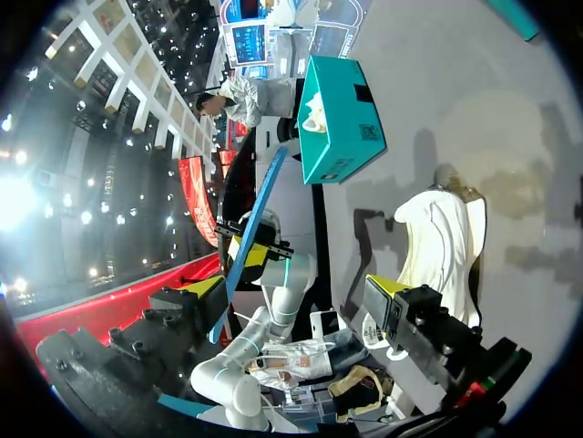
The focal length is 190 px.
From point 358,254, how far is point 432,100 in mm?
514

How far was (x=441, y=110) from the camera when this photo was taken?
209mm

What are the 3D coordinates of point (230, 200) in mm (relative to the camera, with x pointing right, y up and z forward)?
(-946, 139, 2680)

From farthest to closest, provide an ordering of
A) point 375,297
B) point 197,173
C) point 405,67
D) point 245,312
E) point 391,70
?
1. point 197,173
2. point 245,312
3. point 391,70
4. point 405,67
5. point 375,297

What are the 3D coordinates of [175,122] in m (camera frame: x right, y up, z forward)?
(-4.266, 3.089, 5.392)

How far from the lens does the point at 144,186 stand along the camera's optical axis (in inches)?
173.18

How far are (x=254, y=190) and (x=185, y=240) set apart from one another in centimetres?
494.6

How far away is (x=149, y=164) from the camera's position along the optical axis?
4566mm

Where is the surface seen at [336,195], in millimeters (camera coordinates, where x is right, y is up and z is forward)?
(173, 60, 805)

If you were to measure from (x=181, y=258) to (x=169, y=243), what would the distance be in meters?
0.838

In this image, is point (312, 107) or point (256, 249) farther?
point (312, 107)

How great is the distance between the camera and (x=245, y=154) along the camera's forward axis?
2.722 meters

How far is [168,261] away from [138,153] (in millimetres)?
3551

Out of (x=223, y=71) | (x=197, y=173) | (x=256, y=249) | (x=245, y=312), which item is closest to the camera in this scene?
(x=256, y=249)

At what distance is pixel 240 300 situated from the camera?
8.274ft

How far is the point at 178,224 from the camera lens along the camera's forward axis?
5844 mm

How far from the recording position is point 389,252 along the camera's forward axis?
424 mm

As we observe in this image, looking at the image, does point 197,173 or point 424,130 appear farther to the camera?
point 197,173

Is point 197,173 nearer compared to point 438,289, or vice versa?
point 438,289

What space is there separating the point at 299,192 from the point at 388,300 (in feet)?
8.884

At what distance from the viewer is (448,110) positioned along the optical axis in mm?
194

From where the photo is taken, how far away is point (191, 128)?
245.56 inches

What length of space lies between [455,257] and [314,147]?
0.685 metres
